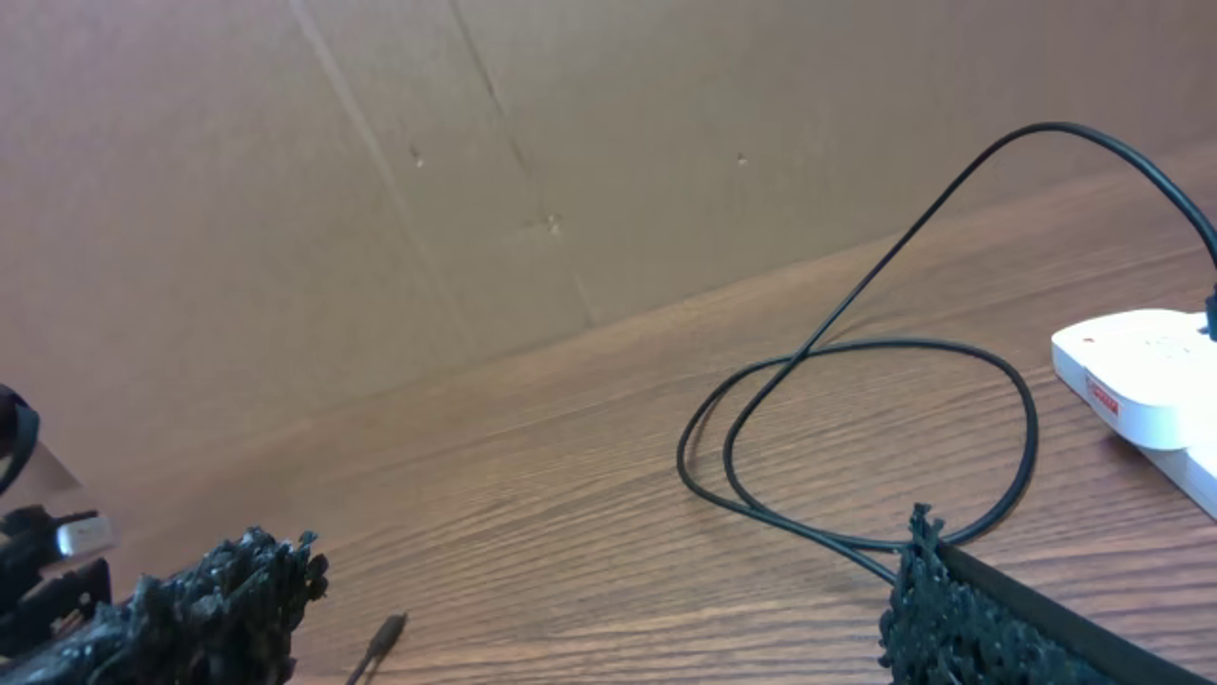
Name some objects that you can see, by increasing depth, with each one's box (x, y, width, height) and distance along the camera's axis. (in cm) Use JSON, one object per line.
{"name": "white plastic device", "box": [1052, 310, 165, 208], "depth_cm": 25.3}
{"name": "black cable", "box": [346, 613, 61, 72], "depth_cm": 36.6}

